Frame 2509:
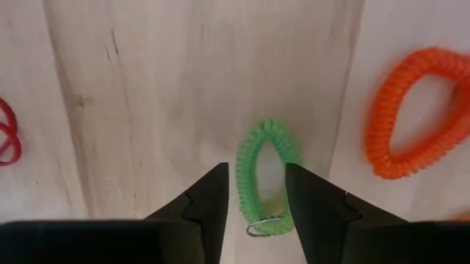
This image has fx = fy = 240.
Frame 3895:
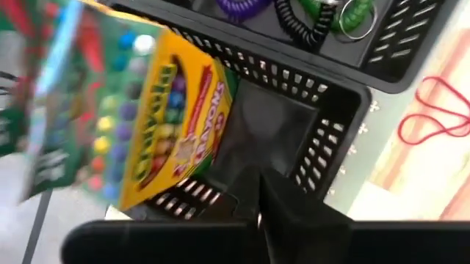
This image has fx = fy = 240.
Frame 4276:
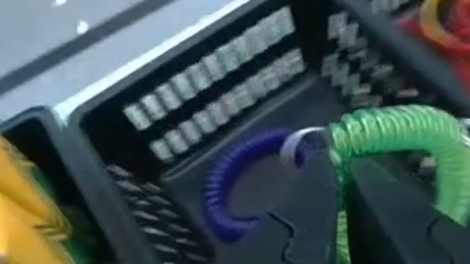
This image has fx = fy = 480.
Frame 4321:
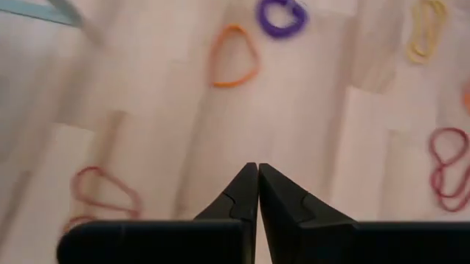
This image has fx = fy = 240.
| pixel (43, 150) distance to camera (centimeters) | 23 |
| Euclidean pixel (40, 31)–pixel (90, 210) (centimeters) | 19 |
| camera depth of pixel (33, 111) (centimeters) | 23 |
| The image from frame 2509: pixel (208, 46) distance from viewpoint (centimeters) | 11 |
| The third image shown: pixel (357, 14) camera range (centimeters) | 17 |
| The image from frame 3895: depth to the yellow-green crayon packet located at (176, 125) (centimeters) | 12 |
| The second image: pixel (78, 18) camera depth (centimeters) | 8 |
